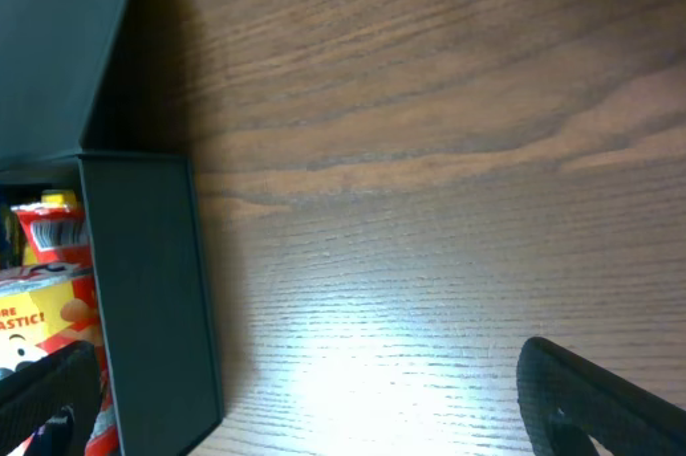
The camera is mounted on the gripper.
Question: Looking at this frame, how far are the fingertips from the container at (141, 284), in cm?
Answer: 16.5

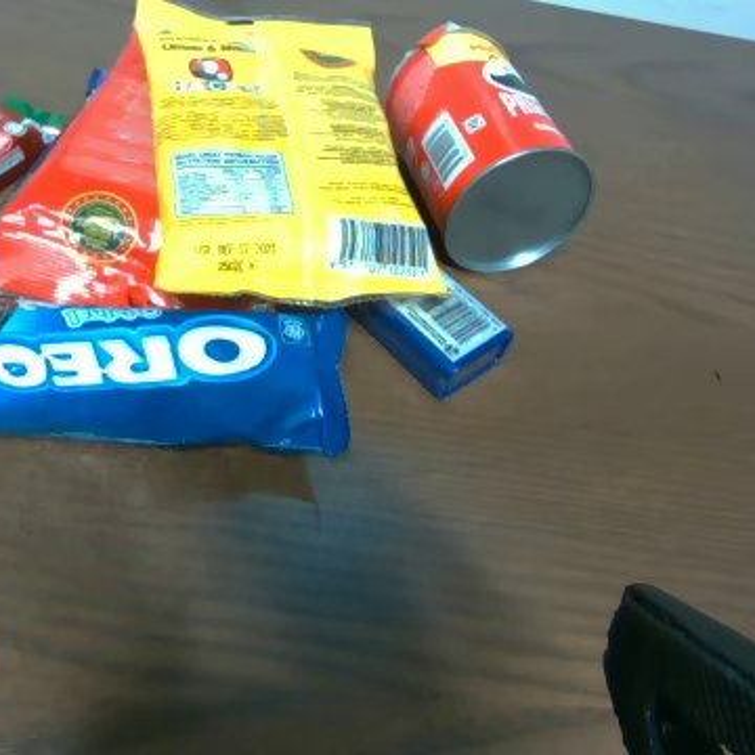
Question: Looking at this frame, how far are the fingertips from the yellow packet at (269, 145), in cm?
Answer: 20.8

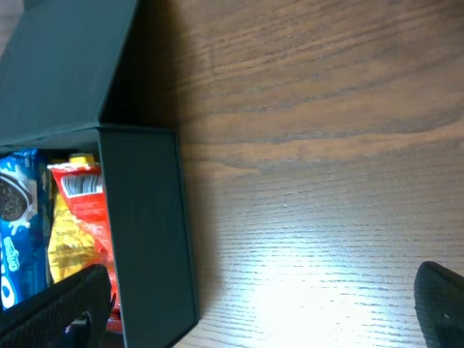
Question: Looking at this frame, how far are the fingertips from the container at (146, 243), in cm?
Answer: 16.7

